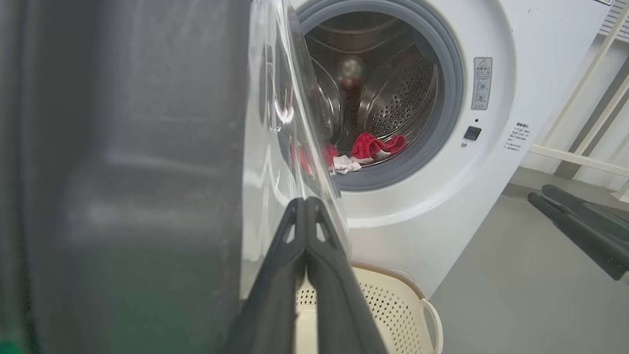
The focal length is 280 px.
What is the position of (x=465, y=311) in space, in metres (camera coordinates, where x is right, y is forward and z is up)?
(0.377, 0.718, -0.335)

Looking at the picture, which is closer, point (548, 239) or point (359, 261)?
point (359, 261)

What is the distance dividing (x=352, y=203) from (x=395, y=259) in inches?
6.22

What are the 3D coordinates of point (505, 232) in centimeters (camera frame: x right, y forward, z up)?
(69.8, 103.5, -20.2)

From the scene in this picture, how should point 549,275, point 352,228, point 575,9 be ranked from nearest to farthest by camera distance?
point 575,9
point 352,228
point 549,275

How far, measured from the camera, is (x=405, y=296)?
594mm

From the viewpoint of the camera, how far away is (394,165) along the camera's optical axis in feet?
1.732

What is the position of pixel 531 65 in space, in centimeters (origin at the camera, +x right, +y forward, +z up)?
(31.2, 38.8, 15.9)

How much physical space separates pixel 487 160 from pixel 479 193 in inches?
2.68

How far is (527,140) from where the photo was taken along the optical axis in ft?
1.466

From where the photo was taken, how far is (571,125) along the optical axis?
4.358 ft

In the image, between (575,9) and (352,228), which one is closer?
(575,9)

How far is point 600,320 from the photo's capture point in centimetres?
76.1

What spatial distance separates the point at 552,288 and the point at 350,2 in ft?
3.227

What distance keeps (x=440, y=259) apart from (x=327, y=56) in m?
0.568

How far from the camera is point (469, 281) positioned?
80.1 centimetres

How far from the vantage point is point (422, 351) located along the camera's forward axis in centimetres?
52.2

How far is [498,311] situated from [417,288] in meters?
0.333

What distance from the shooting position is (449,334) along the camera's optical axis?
25.81 inches

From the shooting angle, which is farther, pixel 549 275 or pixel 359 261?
pixel 549 275

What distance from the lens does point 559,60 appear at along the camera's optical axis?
0.381 m

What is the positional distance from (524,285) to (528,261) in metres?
0.133

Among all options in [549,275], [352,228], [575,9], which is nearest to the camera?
[575,9]
